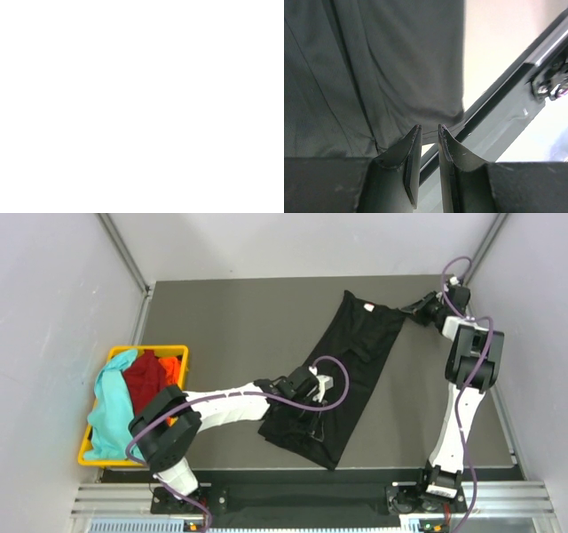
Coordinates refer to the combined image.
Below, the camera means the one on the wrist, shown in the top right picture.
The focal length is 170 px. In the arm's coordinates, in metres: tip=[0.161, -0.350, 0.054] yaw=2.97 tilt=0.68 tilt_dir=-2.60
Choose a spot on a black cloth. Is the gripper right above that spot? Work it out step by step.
Black cloth: at (373, 66)
Going straight down, the gripper lands at: (407, 109)
Error right in the picture ≈ -0.029 m
Error up in the picture ≈ 0.049 m
Picture right, in the arm's axes = (cos(yaw), sin(yaw)) = (cos(2.97), sin(2.97)) = (-0.985, 0.171)
Picture up, in the arm's axes = (-sin(yaw), cos(yaw)) = (-0.171, -0.985)
Move = error right × picture right + error up × picture up = -0.029 × (-0.985, 0.171) + 0.049 × (-0.171, -0.985) = (0.020, -0.053) m
New position = tip + move = (0.161, -0.350) + (0.020, -0.053) = (0.181, -0.403) m
Length of the move = √(0.020² + (-0.053)²) = 0.057 m
Lined up (within 0.02 m)? 0.057 ≥ 0.02, so no
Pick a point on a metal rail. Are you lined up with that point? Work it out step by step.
Metal rail: at (506, 102)
Going straight down, the gripper lands at: (407, 109)
Error right in the picture ≈ 0.163 m
Error up in the picture ≈ -0.030 m, ignoring height (the point only appears above the landing spot because of the viewpoint)
Picture right, in the arm's axes = (cos(yaw), sin(yaw)) = (cos(2.97), sin(2.97)) = (-0.985, 0.171)
Picture up, in the arm's axes = (-sin(yaw), cos(yaw)) = (-0.171, -0.985)
Move = error right × picture right + error up × picture up = 0.163 × (-0.985, 0.171) + (-0.030) × (-0.171, -0.985) = (-0.155, 0.057) m
New position = tip + move = (0.161, -0.350) + (-0.155, 0.057) = (0.006, -0.293) m
Length of the move = √((-0.155)² + 0.057²) = 0.165 m
Lined up (within 0.02 m)? 0.165 ≥ 0.02, so no
